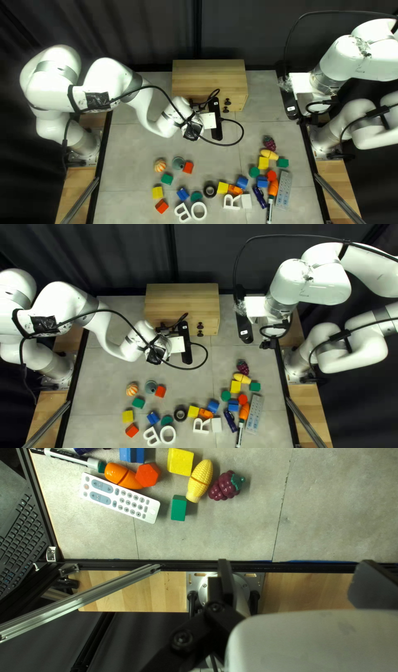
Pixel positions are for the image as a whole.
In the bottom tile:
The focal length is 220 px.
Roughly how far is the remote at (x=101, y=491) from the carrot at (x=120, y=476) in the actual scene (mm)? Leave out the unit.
52
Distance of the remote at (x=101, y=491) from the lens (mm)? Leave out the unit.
416
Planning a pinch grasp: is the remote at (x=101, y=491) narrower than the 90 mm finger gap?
yes
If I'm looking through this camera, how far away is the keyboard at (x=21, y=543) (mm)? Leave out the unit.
631
